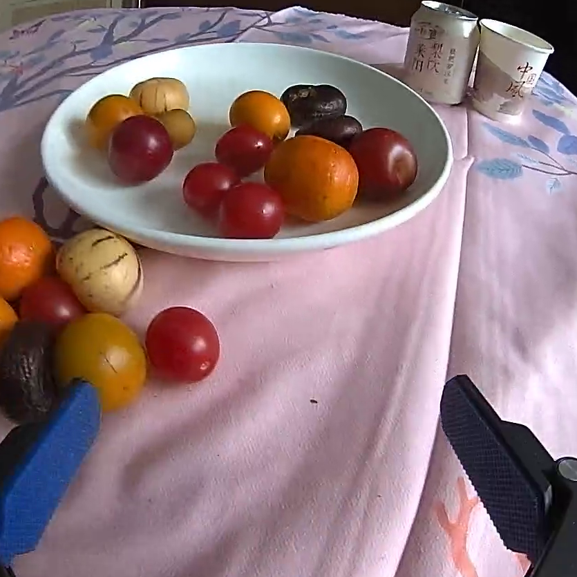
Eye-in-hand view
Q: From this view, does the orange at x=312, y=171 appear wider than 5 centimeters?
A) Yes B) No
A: B
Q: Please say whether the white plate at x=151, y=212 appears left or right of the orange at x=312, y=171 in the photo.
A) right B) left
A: B
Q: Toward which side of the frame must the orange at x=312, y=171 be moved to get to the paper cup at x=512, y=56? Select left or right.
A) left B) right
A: B
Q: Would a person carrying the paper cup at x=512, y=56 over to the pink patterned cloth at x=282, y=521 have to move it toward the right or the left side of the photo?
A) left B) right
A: A
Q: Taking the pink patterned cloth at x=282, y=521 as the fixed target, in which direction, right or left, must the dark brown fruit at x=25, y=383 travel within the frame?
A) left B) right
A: B
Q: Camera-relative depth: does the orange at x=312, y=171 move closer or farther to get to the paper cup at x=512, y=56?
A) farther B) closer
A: A
